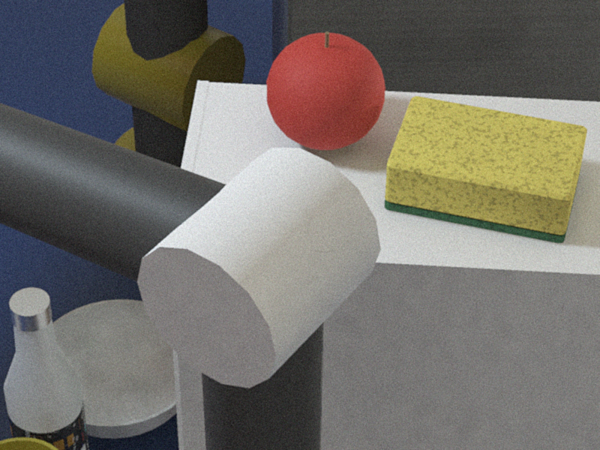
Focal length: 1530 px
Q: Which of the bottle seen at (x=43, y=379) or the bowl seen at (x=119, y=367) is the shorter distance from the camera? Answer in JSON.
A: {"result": "bottle"}
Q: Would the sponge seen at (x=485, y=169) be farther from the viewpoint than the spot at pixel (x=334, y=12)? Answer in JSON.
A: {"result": false}
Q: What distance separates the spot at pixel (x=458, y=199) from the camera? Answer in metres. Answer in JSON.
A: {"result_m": 0.899}
